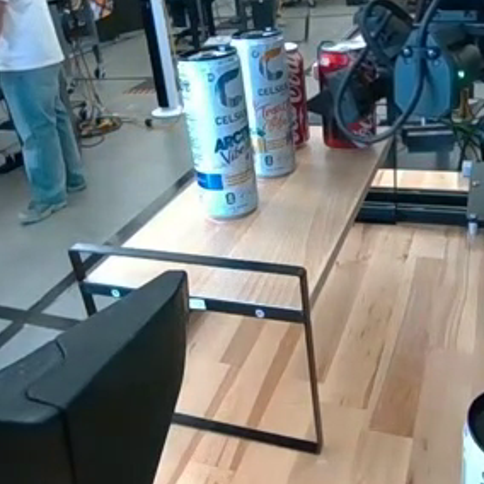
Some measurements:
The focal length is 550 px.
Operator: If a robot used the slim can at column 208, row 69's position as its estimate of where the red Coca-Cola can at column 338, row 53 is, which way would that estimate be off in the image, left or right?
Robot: left
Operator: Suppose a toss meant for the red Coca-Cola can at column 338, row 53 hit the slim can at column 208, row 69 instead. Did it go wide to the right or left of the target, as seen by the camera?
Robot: left
